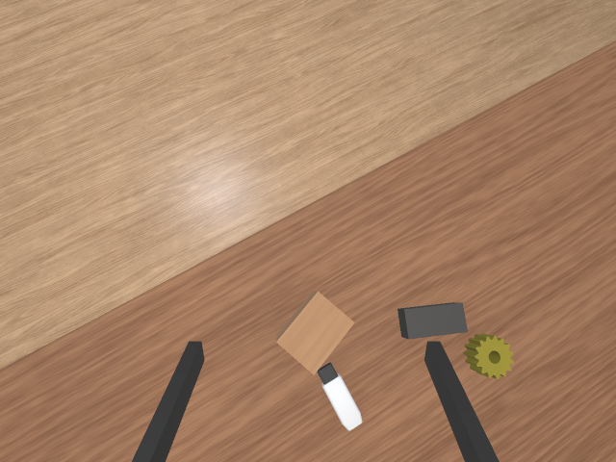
Find the distance between pixel (312, 364) and the camera. Give it in centimeters. Format: JSON
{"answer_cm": 21}

How far does the camera sit from pixel (135, 190) in centimeters? Format: JSON
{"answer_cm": 109}

what is distance of the plug at (340, 397) to the camera
Give it in centimeters. Format: JSON
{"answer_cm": 24}

Work out which of the gear at (496, 358) and the block at (314, 331) is closer to the camera. Format: JSON
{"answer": "block"}

